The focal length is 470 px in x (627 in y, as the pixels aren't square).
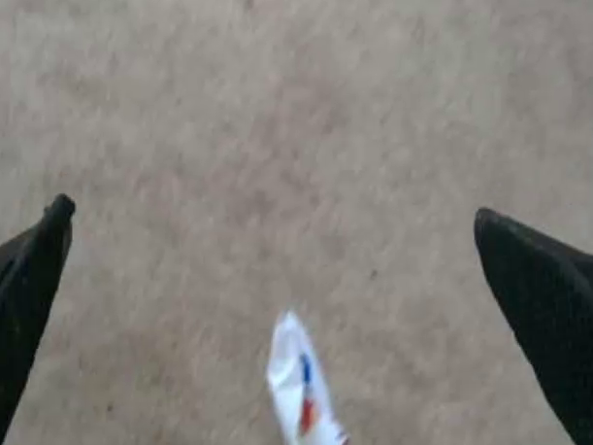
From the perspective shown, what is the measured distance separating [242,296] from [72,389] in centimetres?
8.6

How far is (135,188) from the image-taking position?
0.811ft

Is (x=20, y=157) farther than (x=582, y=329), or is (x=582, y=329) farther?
(x=20, y=157)

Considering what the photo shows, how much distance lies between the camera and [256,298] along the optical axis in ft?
0.79

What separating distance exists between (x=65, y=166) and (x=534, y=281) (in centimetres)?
22.3

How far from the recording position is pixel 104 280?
224 millimetres

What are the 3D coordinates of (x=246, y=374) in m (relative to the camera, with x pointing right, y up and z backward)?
(-0.024, -0.054, -0.224)

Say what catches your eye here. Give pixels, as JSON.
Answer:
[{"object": "small white wrapper", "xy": [308, 427]}]

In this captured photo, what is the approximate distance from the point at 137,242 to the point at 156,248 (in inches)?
0.40

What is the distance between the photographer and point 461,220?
0.967 ft

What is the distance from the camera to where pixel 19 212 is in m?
0.23

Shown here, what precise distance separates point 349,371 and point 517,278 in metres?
0.14

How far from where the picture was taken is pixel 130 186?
24.7cm

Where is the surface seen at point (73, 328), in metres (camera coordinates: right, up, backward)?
(-0.105, -0.037, -0.211)

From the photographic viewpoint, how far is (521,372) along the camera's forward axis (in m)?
0.26

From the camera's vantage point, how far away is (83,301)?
21.7 centimetres
